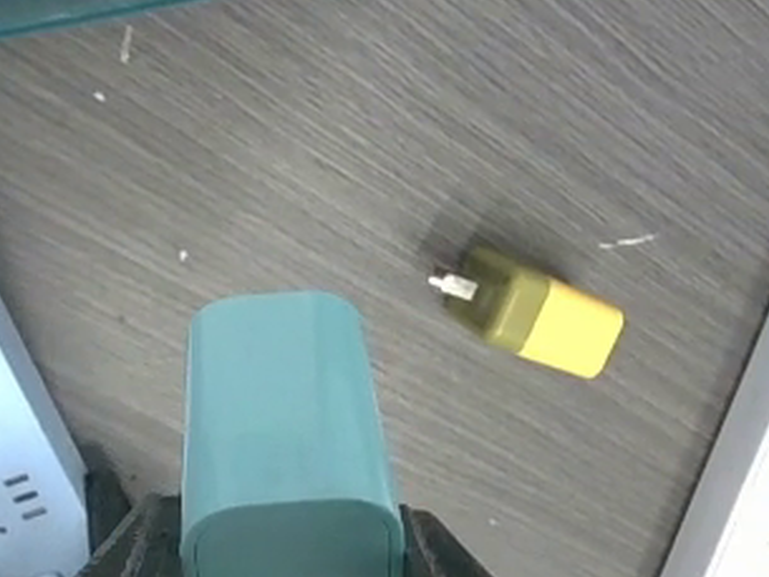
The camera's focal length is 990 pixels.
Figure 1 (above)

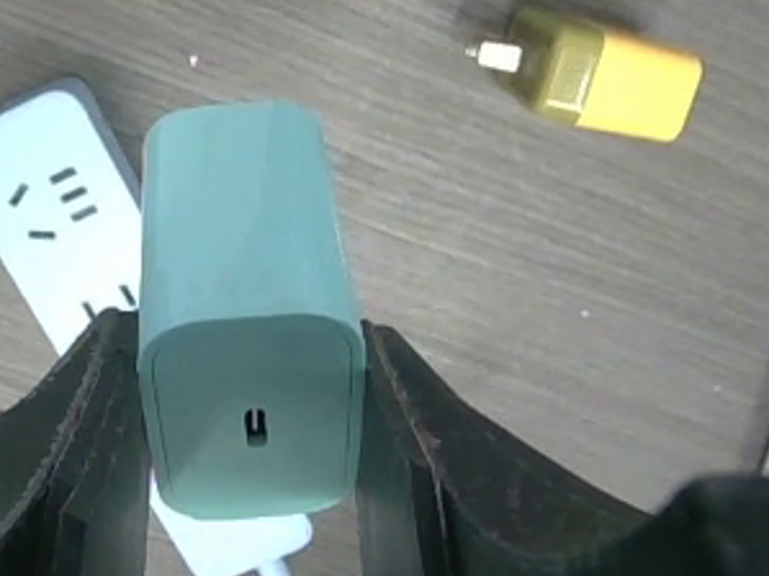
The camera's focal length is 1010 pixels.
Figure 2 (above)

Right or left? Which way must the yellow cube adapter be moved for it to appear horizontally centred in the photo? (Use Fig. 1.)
left

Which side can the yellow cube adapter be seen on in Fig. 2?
right

